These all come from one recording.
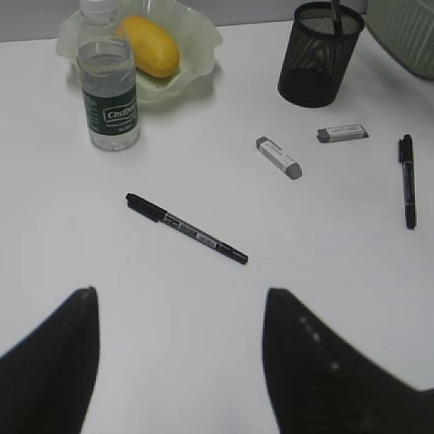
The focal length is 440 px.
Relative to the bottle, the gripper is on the right.
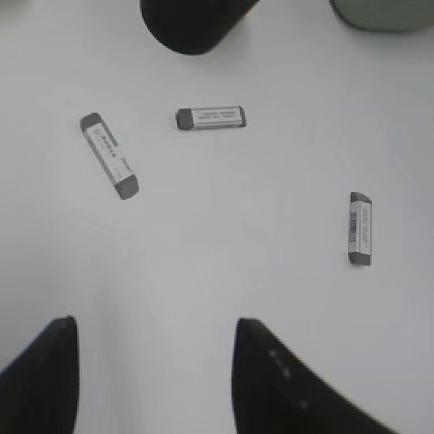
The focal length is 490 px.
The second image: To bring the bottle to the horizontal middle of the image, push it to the left.
